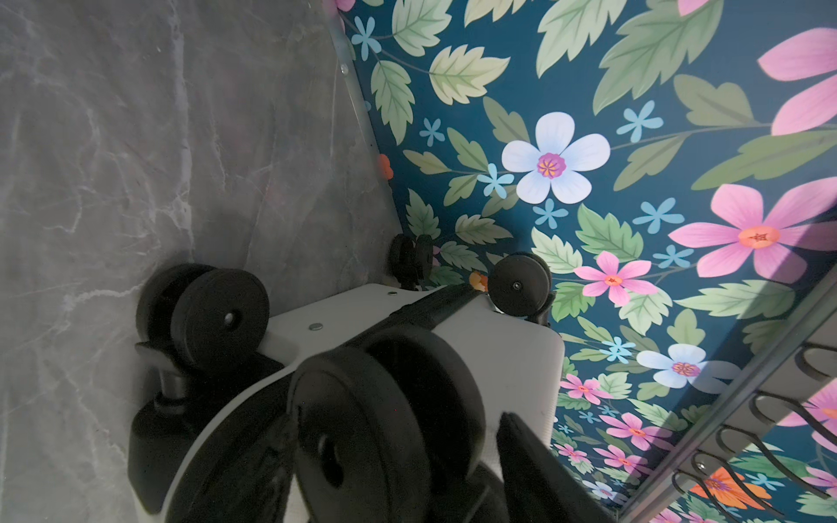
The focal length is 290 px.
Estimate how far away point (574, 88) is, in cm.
23.7
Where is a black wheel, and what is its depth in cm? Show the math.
Position in the image: (222, 311)
Edges: (179, 299), (260, 340)
Size in the image = sqrt((260 - 179)^2 + (340 - 299)^2) = 91 px
Physical size ≈ 5.5 cm
Depth = focal length * physical size / size in the image = 290 * 5.5 / 91 = 17.5 cm
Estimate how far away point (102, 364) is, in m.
0.161
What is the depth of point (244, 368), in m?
0.190
